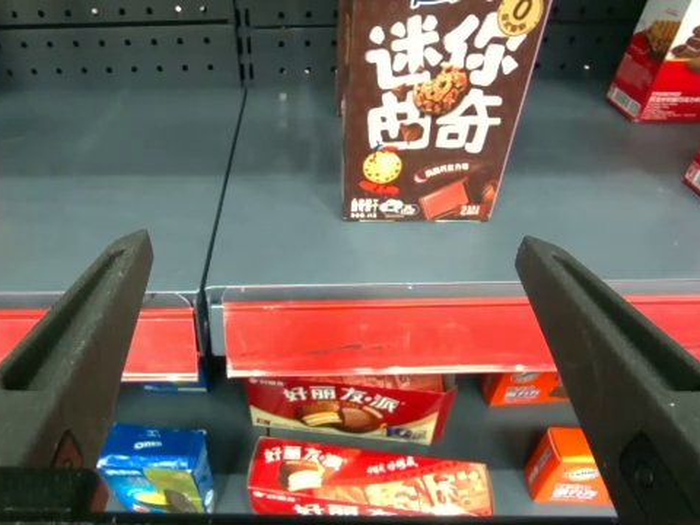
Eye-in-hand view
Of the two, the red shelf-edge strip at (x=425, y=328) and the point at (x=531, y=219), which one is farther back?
The point at (x=531, y=219).

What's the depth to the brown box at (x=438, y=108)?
25.6 cm.

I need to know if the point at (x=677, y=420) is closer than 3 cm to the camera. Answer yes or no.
No.

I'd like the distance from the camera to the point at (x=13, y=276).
24.8 cm.

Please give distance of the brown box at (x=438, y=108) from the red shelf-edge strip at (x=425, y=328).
11.6 cm.

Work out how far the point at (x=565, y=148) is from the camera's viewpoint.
38.2 cm.

